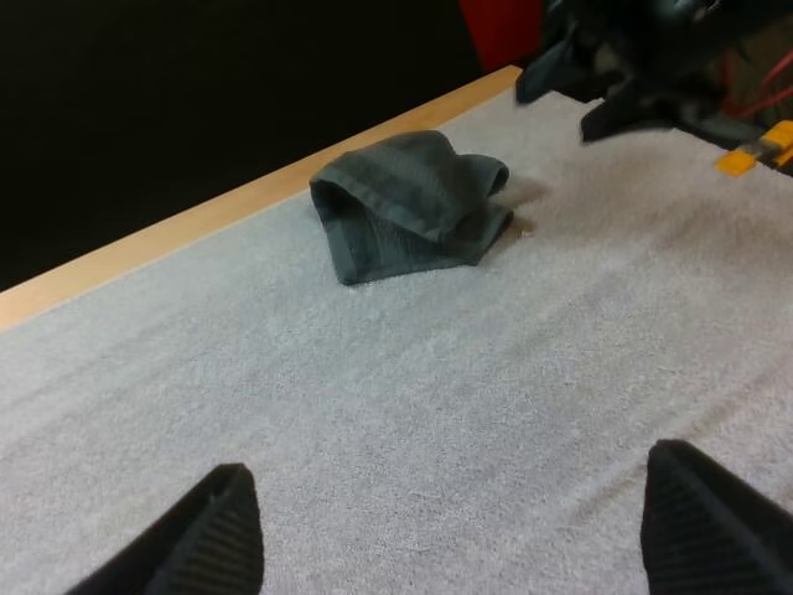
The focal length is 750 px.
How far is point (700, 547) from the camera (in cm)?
8.7
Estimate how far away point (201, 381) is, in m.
0.53
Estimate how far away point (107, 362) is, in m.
0.55
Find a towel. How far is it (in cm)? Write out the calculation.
Pixel: (403, 207)
Edge pixels: (321, 218), (500, 189)
Span in the image = sqrt((500 - 321)**2 + (218 - 189)**2) = 181 px
True span ~ 16.5 cm
Distance from the camera = focal length * true span / span in the image = 750 * 16.5 / 181 = 68.4 cm
